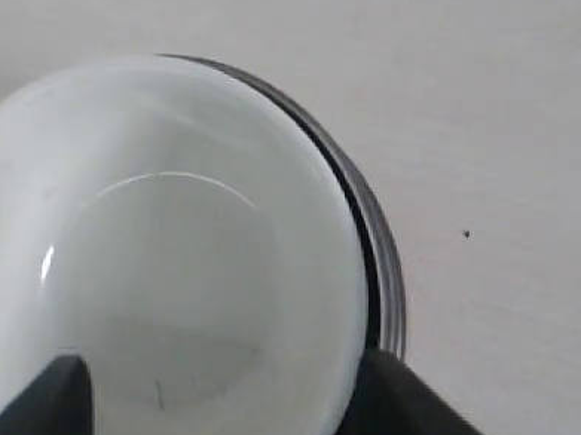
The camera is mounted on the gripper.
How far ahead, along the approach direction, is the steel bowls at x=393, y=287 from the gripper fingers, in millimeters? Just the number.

124

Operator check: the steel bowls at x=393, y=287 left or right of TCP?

right

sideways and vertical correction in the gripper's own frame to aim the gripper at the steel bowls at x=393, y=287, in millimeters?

60 right, 40 down

